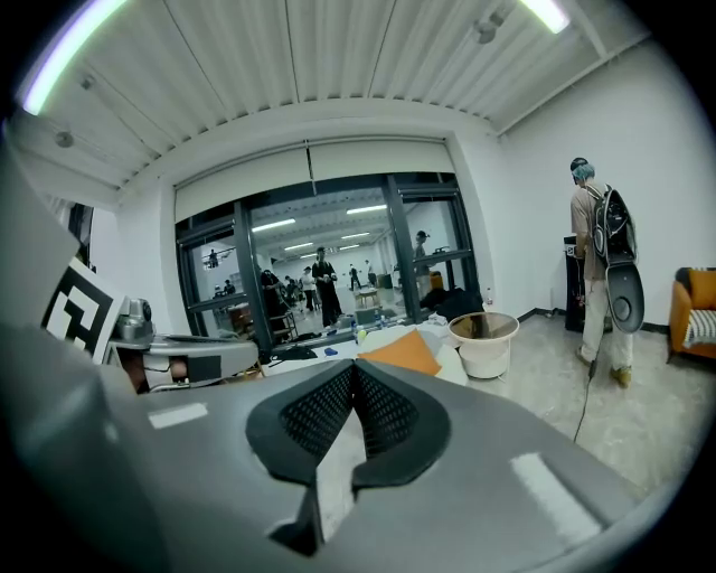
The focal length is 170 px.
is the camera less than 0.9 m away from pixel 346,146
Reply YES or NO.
NO
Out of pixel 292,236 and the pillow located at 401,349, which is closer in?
The pillow located at 401,349
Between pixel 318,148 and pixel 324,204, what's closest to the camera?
Pixel 318,148
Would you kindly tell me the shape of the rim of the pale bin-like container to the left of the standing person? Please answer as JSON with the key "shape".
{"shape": "round"}
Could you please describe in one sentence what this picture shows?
A fisheye view from a gripper shows a white-walled room with a large dark-framed window, a cluttered surface beneath it, and a person with a black backpack standing on the right.
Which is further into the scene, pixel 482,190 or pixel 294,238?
Pixel 294,238
